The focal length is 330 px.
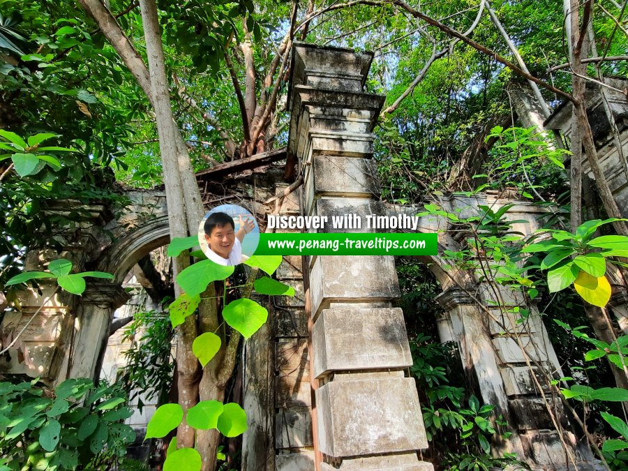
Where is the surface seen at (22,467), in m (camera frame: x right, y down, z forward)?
(-1.47, 1.17, 1.71)

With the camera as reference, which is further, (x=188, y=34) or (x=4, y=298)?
(x=188, y=34)

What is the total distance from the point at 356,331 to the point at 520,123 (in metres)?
9.19

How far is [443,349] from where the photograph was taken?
14.4ft

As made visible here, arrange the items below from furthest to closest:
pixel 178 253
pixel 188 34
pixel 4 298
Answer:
pixel 188 34, pixel 4 298, pixel 178 253

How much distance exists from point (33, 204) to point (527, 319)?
3793mm

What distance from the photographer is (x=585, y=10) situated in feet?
4.38

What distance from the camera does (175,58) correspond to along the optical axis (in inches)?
235

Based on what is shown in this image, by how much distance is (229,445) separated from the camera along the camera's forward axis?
3833 millimetres

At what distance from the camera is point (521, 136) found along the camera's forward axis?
242 centimetres

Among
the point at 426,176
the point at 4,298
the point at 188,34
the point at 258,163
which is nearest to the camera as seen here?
the point at 4,298

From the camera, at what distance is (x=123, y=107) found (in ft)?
18.6

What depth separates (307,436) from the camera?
2909 mm

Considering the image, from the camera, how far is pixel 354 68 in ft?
8.24

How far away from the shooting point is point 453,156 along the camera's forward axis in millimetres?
6524

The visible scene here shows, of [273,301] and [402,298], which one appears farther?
[402,298]

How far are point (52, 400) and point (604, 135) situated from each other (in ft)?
16.6

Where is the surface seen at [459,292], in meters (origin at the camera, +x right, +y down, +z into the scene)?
(1.98, 0.78, 4.52)

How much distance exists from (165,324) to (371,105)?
4812 millimetres

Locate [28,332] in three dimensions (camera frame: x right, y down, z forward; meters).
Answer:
(-2.80, 0.95, 3.31)

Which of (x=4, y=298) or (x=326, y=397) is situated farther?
(x=4, y=298)

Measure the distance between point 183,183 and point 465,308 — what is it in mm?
4100

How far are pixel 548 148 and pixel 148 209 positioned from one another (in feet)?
15.5
